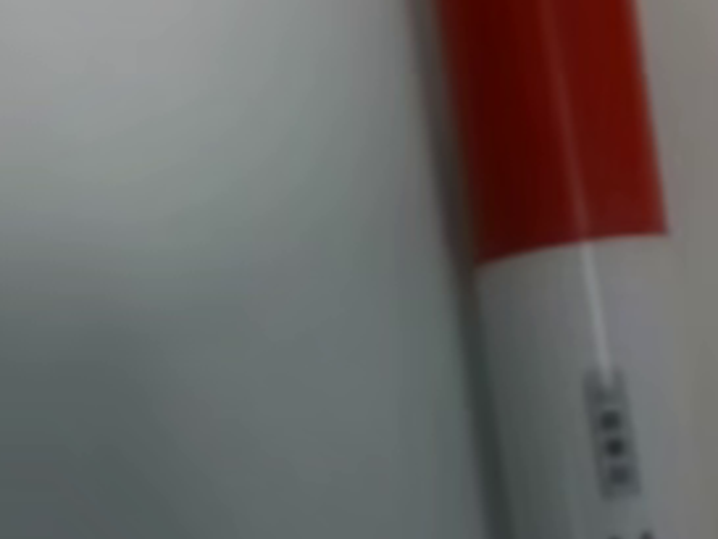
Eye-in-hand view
What depth would a depth sensor at the camera report for the pen @ <595, 421>?
~11.7 cm.
What's the camera's distance to the spot at <430, 235>?
~13.3 cm.
depth from camera for the spot at <553, 103>
~12.0 cm.
what depth is the spot at <298, 53> at
~13.3 cm.
Check whether the distance from the camera to the spot at <195, 101> is below 5 cm.
No.
Check whether the distance from the camera to the spot at <574, 461> is below 20 cm.
Yes.
Is the spot at <614, 11> out past 6 cm from the camera?
Yes.
